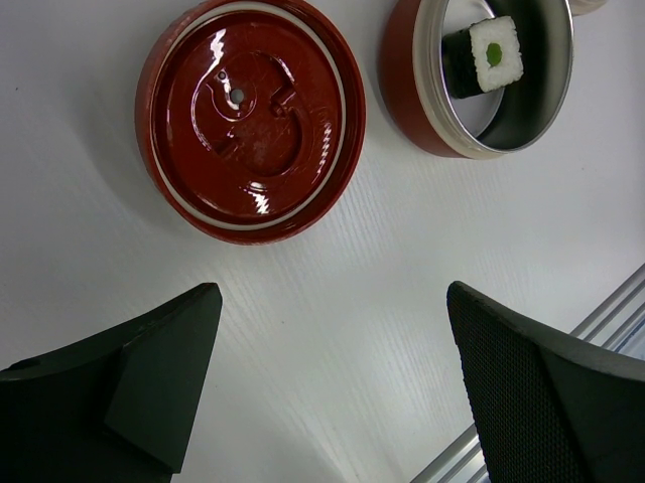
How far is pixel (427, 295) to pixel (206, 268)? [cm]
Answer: 16.5cm
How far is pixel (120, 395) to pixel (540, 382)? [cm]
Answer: 8.8cm
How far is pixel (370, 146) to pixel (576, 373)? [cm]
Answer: 19.8cm
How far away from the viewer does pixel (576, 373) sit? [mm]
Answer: 69mm
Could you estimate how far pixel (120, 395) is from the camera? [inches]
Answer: 3.2in
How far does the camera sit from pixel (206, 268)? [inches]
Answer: 8.4in
